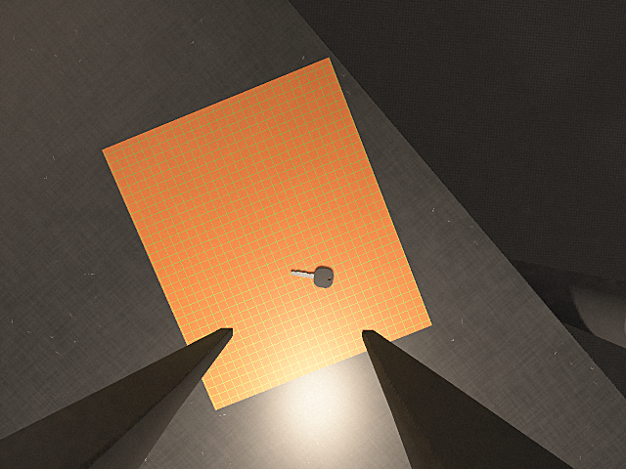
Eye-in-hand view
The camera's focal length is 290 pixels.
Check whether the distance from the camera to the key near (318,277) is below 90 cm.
yes
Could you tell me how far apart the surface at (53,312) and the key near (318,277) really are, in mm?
356 mm
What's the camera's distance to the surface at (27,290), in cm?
38.2 cm
